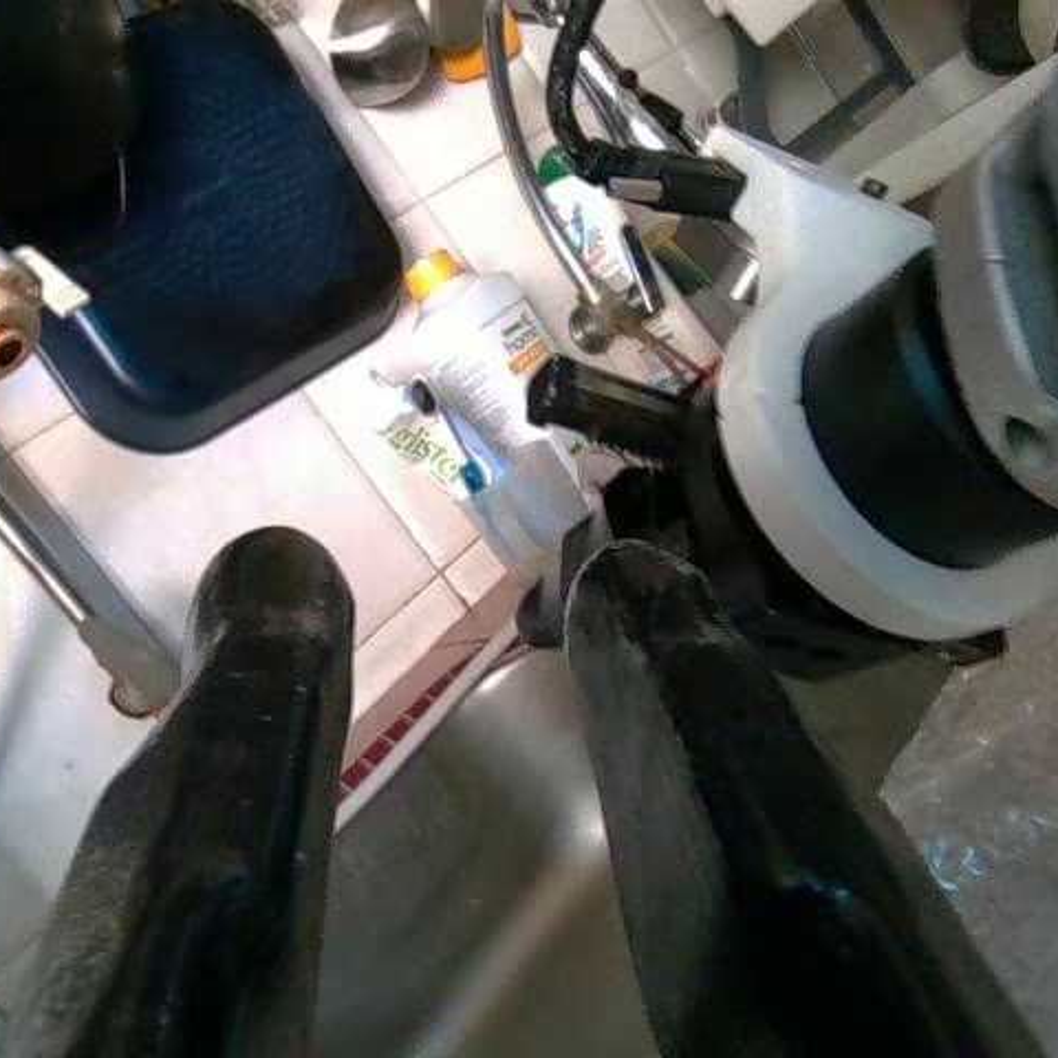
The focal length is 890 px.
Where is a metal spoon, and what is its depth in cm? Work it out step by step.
Position in the image: (378, 45)
Edge pixels: (329, 54), (428, 54)
Size in the image = 428 − 329 = 99 px
Real size ≈ 7.9 cm
Depth = focal length × real size ÷ size in the image = 890 × 7.9 ÷ 99 = 71.0 cm
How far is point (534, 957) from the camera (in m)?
0.502
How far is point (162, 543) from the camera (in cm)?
56.8
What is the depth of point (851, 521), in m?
0.148
